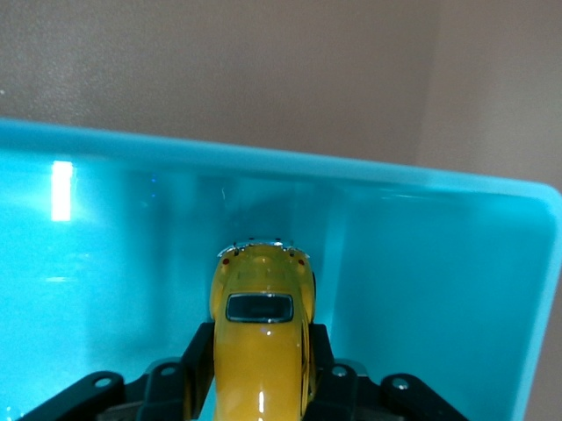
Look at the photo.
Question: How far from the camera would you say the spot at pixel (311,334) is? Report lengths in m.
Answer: 0.147

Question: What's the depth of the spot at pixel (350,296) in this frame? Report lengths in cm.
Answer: 17.7

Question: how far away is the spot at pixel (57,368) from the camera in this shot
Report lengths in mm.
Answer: 144

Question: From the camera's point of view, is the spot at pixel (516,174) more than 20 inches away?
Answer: No

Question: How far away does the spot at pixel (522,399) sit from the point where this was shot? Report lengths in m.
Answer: 0.101

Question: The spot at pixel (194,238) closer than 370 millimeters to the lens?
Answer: Yes

